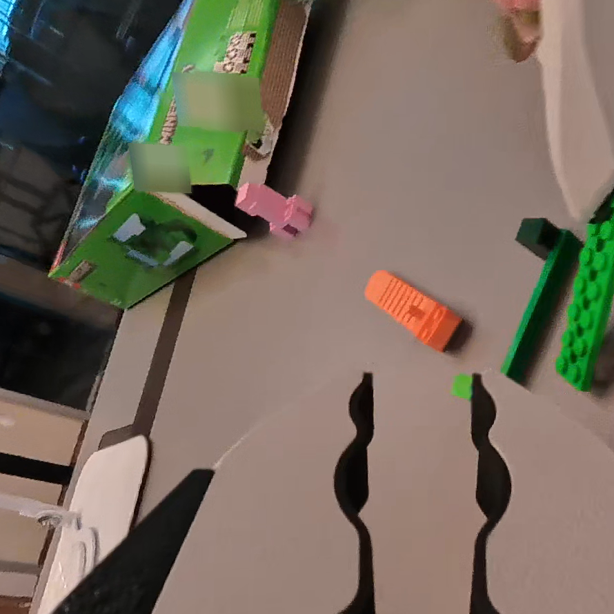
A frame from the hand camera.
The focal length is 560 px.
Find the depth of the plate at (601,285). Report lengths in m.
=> 0.141 metres
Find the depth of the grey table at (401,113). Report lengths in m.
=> 0.325 metres
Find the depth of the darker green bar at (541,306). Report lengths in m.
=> 0.176 metres
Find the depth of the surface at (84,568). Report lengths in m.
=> 0.427 metres
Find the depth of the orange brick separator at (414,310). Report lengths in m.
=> 0.218 metres
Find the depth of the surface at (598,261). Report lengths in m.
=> 0.142 metres
